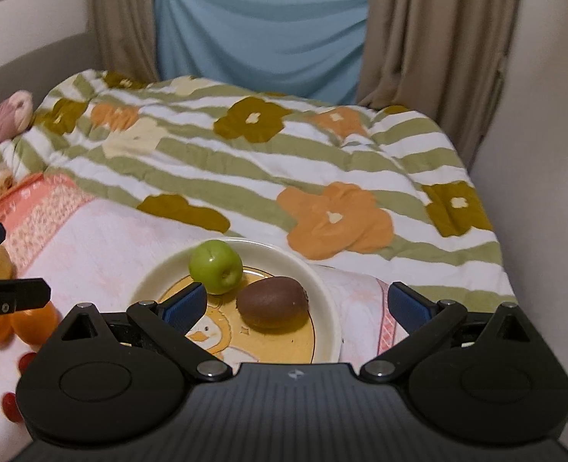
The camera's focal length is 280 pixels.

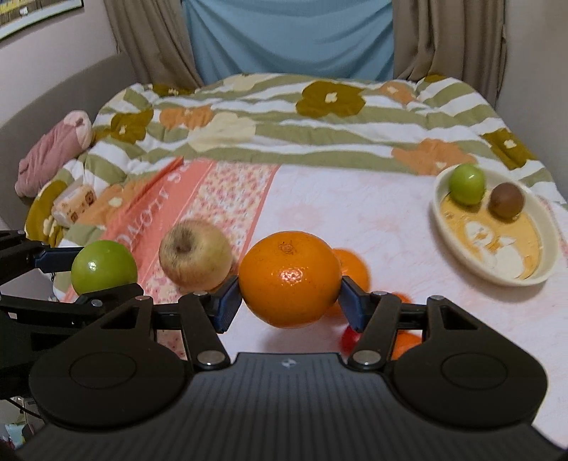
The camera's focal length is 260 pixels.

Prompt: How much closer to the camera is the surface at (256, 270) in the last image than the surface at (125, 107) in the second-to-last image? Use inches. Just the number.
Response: 33.2

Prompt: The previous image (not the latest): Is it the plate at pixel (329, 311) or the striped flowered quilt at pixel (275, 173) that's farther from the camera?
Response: striped flowered quilt

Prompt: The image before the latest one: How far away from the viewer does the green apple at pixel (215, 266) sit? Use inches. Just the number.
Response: 10.2

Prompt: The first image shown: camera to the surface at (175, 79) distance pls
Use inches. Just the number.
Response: 46.6

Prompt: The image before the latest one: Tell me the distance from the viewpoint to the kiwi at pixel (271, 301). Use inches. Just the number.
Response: 9.8

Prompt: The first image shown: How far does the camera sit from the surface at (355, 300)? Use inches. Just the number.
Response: 11.6

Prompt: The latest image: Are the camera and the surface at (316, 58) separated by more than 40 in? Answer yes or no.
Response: yes

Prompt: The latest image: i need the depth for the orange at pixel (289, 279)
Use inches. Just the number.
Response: 4.5

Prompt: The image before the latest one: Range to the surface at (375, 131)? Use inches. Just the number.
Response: 39.3

